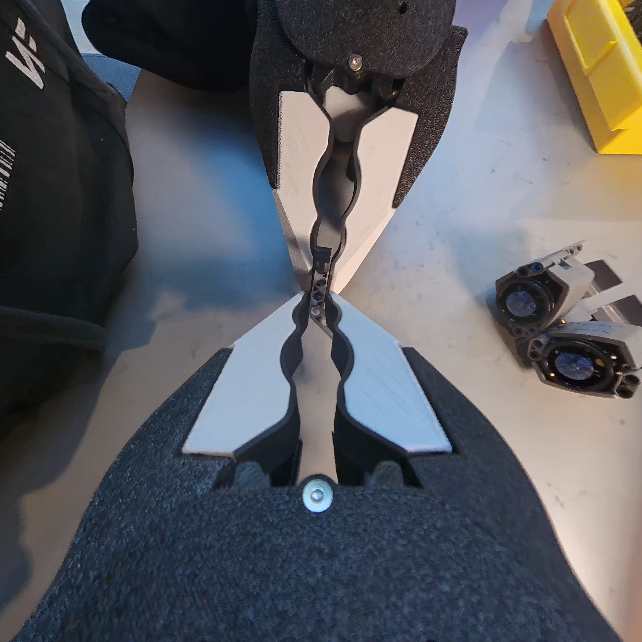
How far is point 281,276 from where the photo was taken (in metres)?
0.19

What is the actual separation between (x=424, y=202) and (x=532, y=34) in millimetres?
252

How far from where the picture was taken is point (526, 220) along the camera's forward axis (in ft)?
0.70

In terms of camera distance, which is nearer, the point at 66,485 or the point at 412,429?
the point at 412,429

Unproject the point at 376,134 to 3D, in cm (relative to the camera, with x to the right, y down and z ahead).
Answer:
(2.6, -8.8, 12.7)

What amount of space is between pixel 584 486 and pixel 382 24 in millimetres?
261

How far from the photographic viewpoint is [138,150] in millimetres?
219

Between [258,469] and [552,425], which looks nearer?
[258,469]

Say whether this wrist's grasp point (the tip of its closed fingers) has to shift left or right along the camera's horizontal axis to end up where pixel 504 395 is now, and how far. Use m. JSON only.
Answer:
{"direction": "right", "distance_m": 0.119}

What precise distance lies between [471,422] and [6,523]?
236 mm

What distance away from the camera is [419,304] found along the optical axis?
7.49 inches

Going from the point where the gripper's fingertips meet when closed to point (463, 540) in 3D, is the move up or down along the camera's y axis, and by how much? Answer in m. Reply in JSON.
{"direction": "down", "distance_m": 0.052}

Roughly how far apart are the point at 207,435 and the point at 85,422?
150mm

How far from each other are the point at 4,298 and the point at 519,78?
0.42 meters

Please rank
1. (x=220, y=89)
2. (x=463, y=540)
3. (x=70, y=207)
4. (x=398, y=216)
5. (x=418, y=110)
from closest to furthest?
(x=463, y=540) < (x=418, y=110) < (x=70, y=207) < (x=398, y=216) < (x=220, y=89)

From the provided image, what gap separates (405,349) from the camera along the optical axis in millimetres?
94

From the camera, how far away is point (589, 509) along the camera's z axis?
0.16 meters

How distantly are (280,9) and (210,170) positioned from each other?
12.9 cm

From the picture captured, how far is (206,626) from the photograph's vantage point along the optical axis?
38mm

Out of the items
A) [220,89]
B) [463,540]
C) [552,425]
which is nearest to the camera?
[463,540]

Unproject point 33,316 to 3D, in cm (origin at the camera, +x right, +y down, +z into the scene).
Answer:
(-12.7, -0.2, 11.9)

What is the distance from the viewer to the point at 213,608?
1.54 inches

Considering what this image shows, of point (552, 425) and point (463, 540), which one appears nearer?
point (463, 540)

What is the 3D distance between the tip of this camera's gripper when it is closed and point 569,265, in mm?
142

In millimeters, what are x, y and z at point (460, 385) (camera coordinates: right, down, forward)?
(91, 42, 175)

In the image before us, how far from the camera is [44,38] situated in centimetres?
14.2

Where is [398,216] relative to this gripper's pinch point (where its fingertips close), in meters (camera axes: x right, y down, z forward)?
(0.060, -0.067, 0.058)
